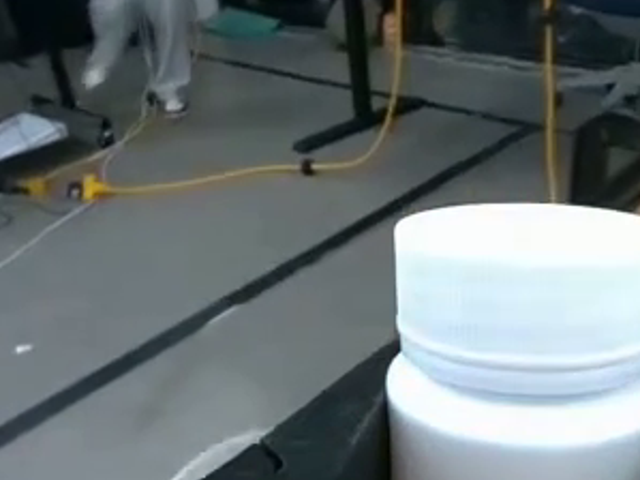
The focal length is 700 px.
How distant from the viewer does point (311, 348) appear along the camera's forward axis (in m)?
1.642

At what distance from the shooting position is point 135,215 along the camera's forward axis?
93.24 inches

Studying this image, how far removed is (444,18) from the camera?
11.641 ft

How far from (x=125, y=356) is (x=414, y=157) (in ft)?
4.294

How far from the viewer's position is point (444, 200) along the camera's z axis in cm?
222.9

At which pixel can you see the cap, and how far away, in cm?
(531, 281), 8.0 cm

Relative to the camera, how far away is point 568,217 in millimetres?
96

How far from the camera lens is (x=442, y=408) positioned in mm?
86

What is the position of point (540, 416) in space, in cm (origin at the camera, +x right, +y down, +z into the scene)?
(2.7, 2.2, 8.2)

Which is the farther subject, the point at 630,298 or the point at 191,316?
the point at 191,316

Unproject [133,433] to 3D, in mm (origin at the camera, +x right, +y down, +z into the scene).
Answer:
(-370, 395, 1467)

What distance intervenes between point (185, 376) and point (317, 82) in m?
2.163

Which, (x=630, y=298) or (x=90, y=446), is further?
(x=90, y=446)

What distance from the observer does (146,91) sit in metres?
3.558

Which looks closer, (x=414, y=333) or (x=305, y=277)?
(x=414, y=333)

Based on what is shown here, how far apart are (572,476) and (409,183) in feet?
7.626

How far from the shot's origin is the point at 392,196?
2.288m

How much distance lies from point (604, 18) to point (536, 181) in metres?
0.928
